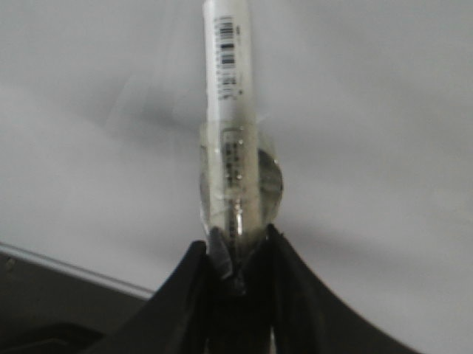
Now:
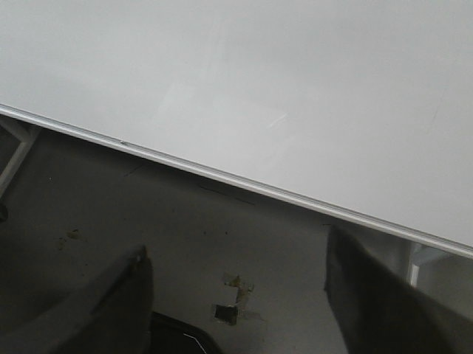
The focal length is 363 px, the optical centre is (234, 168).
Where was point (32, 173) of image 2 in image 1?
out of view
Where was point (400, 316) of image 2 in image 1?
on the gripper
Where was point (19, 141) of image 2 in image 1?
out of view
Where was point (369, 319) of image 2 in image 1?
on the gripper
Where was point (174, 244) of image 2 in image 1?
hidden
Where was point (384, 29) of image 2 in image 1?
[444, 141]
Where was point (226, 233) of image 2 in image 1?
hidden
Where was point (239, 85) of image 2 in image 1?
[150, 196]
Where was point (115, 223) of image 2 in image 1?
hidden
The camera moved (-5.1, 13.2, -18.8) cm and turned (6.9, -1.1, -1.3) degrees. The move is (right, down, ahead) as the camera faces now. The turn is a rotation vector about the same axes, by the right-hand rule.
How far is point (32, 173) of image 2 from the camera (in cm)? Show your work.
Match in image 1: out of view, so can't triangulate
Depth ≈ 121.4 cm
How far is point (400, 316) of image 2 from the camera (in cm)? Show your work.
Match in image 1: it moves with the camera, so can't triangulate
Depth ≈ 7.1 cm
